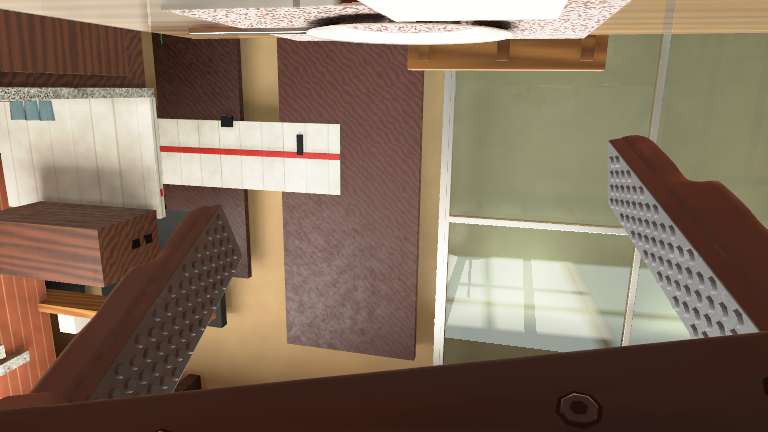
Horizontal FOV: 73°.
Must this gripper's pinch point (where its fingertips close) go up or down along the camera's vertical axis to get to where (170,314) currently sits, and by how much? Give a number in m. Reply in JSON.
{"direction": "down", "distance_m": 0.027}

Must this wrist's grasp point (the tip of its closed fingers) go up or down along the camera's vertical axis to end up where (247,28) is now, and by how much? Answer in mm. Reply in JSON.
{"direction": "up", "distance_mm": 249}

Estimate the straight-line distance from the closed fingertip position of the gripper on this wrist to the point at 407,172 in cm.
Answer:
300.4

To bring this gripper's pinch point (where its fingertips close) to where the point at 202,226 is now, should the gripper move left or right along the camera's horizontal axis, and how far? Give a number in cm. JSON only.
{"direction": "left", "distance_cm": 5.8}

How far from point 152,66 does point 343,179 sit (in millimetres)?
1603

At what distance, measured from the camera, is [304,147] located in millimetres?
3261

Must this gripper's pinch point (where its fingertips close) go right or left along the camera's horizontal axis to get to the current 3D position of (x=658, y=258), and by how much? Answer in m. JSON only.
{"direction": "right", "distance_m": 0.051}

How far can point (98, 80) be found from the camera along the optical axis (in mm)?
2479

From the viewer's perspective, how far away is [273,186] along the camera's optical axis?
337.5cm

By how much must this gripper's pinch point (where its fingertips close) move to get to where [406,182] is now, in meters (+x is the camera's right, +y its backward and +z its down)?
(0.129, -3.005, -0.199)

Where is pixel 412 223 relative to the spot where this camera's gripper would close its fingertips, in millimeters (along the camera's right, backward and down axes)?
(168, -3055, 50)

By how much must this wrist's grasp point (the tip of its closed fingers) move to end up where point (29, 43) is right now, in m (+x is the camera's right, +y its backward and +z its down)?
(-1.437, -1.950, -0.692)

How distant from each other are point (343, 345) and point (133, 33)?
7.358ft

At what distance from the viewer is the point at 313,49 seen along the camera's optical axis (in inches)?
122.45

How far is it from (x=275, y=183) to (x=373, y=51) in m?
1.039

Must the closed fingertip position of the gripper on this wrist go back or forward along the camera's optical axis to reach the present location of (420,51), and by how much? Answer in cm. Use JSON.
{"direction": "forward", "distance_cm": 106.7}

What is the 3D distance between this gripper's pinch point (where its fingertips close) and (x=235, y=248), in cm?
5.6

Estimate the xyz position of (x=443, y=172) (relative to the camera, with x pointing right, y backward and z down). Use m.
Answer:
(0.349, -3.058, -0.255)

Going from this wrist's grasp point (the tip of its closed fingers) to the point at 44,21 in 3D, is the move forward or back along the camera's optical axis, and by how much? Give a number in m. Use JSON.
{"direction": "forward", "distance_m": 2.009}

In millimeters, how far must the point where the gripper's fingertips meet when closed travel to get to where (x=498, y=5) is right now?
299
